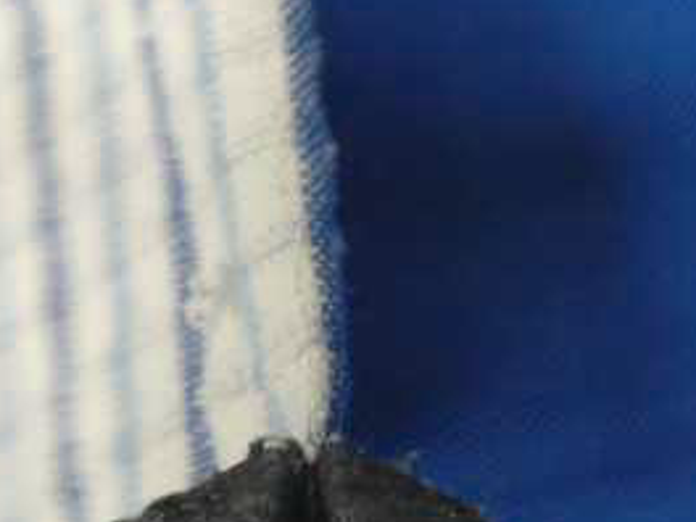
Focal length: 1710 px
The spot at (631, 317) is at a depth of 25 cm.
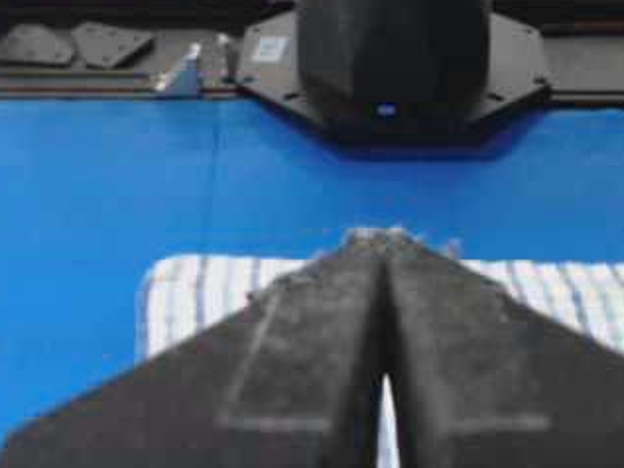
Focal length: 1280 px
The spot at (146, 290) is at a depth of 62 cm.
